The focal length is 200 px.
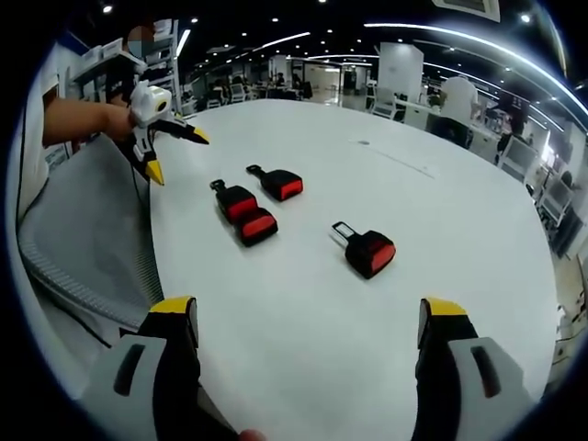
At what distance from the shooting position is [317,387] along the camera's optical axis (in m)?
0.122

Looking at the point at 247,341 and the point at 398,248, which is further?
the point at 398,248

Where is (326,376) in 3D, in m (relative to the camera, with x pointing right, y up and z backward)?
(0.024, -0.138, -0.131)

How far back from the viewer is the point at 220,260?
235mm

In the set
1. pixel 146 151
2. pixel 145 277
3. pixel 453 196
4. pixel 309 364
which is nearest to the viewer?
pixel 309 364

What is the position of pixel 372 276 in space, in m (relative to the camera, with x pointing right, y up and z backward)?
(0.087, -0.066, -0.213)

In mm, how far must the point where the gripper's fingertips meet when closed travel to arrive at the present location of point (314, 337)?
63

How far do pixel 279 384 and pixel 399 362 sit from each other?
114 mm

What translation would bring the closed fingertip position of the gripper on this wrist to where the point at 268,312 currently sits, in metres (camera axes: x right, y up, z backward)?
(-0.035, -0.033, -0.058)

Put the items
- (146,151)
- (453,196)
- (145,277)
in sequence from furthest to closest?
(453,196), (146,151), (145,277)

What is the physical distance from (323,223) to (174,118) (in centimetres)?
35.5

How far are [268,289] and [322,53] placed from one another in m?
6.948

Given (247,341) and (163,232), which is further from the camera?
(163,232)

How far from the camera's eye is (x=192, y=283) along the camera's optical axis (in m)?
0.204

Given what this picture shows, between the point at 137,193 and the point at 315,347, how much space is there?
496mm

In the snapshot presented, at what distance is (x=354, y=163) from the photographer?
1.591 feet

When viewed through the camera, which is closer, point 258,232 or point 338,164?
point 258,232

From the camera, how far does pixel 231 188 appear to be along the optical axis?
306 millimetres

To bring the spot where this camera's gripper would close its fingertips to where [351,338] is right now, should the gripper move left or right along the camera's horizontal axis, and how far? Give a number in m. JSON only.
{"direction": "right", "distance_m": 0.047}

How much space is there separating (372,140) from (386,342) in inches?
27.01

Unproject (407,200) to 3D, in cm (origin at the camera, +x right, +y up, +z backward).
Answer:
(22.1, 4.1, -35.3)

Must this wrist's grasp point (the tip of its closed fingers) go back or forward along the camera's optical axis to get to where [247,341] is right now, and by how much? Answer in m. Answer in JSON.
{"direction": "forward", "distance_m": 0.032}

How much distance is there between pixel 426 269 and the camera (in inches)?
8.64

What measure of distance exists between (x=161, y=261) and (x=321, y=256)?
0.746 feet

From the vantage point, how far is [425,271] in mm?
217

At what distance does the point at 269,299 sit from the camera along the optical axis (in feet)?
0.644

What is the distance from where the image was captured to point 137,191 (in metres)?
0.357
